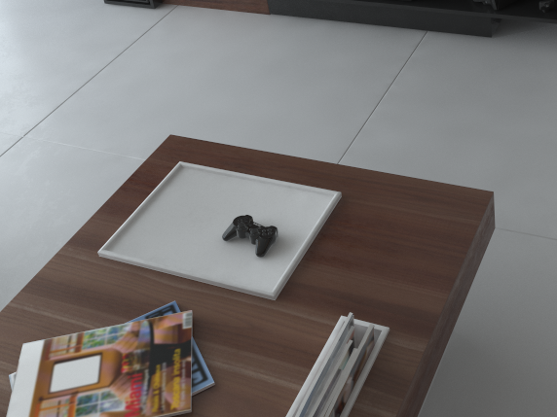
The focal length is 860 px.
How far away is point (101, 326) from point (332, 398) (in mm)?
493

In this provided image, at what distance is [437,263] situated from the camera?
1621 mm

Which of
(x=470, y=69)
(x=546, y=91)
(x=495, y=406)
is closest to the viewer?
(x=495, y=406)

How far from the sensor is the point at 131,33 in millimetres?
3285

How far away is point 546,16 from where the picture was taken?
8.66 ft

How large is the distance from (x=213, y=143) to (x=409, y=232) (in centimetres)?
57

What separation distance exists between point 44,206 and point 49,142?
0.33 meters

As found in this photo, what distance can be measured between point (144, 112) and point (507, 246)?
131 centimetres

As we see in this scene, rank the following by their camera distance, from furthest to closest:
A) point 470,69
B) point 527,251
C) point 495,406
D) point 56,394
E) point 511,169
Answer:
point 470,69
point 511,169
point 527,251
point 495,406
point 56,394

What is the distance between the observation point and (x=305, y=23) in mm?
3127

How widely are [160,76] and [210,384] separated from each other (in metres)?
1.70

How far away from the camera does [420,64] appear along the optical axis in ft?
9.14

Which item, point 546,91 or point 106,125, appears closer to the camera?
point 546,91

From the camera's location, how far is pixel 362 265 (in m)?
1.65

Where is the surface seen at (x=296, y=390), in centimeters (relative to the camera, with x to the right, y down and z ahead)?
(3, 29, 147)

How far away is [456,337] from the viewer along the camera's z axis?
1.92 metres

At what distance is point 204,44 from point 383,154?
0.99 meters

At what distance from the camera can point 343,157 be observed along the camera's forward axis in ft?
8.12

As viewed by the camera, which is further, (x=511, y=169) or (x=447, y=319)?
(x=511, y=169)

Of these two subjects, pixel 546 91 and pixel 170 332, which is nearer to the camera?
pixel 170 332

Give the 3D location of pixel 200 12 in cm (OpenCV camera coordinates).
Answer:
(-31, -77, 334)

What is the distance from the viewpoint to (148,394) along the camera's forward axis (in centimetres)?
150

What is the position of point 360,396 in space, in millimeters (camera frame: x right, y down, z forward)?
(134, 299, 1436)
